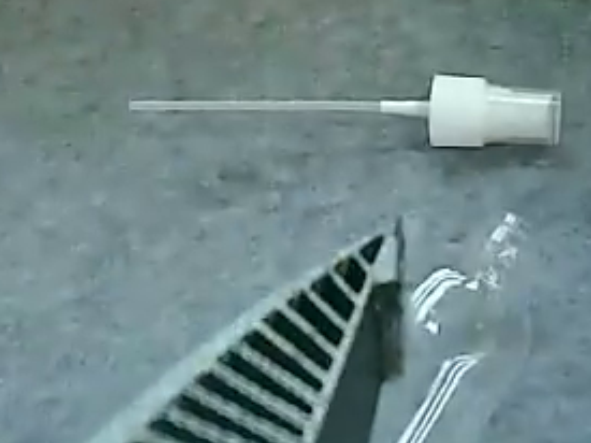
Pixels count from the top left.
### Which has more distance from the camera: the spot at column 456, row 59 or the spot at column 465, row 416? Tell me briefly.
That's the spot at column 456, row 59.

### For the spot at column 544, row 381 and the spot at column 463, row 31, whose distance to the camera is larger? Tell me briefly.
The spot at column 463, row 31, I'd say.

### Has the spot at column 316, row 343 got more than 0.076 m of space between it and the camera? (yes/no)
Yes

